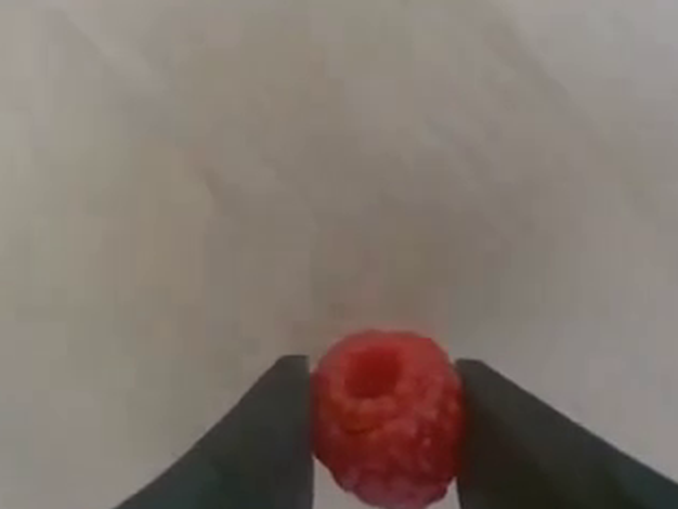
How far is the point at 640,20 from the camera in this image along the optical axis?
11.6cm

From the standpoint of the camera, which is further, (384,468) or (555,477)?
(384,468)

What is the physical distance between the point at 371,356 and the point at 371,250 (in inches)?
1.10

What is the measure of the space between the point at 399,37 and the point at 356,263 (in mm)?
36

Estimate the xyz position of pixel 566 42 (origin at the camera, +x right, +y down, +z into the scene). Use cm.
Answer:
(3.6, -3.4, 11.5)

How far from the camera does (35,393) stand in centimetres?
11.5

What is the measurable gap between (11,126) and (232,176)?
0.03 meters

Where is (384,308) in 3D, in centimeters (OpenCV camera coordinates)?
(0.8, 0.9, 12.1)

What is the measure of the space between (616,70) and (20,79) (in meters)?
0.09

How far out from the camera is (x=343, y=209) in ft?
0.38

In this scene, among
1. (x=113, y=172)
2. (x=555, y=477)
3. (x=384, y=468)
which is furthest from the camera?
(x=113, y=172)

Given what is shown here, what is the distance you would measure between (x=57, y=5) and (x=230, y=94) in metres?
0.03

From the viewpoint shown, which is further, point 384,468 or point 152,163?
point 152,163

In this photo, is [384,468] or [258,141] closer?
[384,468]

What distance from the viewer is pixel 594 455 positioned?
7.3 centimetres

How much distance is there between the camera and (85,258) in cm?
11.1

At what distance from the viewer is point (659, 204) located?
12.4cm

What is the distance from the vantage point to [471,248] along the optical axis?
0.12 metres

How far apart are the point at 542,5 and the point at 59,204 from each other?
8.2 centimetres

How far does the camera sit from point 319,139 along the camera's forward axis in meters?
0.11

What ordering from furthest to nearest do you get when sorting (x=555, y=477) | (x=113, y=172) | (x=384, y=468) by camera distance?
(x=113, y=172), (x=384, y=468), (x=555, y=477)

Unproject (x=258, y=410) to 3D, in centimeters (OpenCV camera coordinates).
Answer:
(-1.0, 2.0, 8.7)

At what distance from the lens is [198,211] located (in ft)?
0.37
